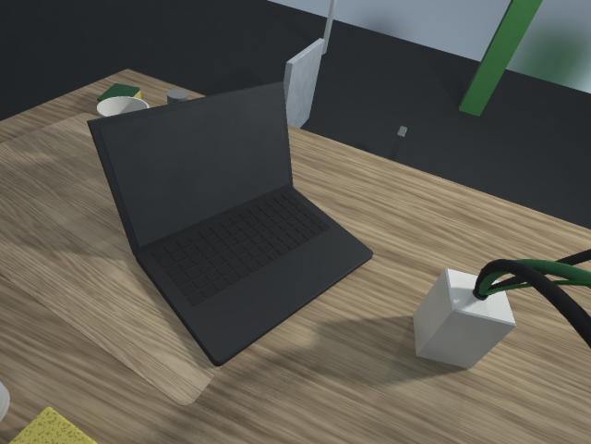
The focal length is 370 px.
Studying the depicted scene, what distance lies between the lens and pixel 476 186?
7.094 ft

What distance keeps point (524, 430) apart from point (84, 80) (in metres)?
2.74

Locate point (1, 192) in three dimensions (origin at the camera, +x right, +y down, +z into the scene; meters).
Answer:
(-0.461, -0.046, 0.573)

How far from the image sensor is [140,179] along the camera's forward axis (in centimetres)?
48.7

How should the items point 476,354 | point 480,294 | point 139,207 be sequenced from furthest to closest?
1. point 139,207
2. point 476,354
3. point 480,294

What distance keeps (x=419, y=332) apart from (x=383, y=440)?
145 millimetres

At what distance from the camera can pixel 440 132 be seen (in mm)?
2613

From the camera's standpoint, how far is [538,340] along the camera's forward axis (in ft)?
1.76

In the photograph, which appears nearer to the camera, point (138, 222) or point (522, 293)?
point (138, 222)

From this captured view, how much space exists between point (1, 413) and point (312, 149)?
0.67 metres

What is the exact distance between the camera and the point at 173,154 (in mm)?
507

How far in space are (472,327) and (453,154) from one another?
2.22 metres

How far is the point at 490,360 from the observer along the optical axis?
19.61 inches

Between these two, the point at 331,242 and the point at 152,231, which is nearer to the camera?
the point at 152,231

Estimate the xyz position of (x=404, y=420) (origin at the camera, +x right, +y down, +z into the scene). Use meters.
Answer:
(0.126, 0.229, 0.421)

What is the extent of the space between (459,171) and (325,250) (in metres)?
1.97

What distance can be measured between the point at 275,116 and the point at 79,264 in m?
0.37

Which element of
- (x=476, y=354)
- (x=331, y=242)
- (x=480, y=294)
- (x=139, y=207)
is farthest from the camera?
(x=331, y=242)

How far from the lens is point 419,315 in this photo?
503 mm

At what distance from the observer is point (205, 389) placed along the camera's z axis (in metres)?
0.41

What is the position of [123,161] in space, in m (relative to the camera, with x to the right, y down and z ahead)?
(-0.219, -0.077, 0.464)

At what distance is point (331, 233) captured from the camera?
61.1 cm
